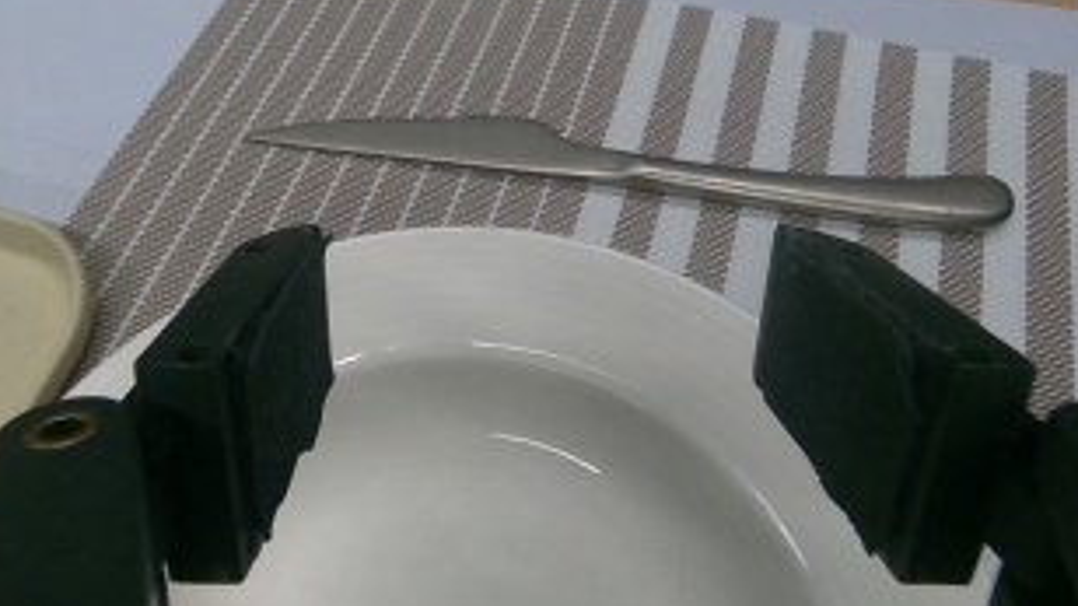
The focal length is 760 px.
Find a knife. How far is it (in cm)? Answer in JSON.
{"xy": [621, 166], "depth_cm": 23.0}
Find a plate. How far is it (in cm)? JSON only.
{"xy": [551, 488], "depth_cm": 18.5}
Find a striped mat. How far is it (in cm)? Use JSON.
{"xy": [481, 36], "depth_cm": 26.6}
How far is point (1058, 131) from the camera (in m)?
0.233
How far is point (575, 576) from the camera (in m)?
0.177
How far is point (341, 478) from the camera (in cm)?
18.3
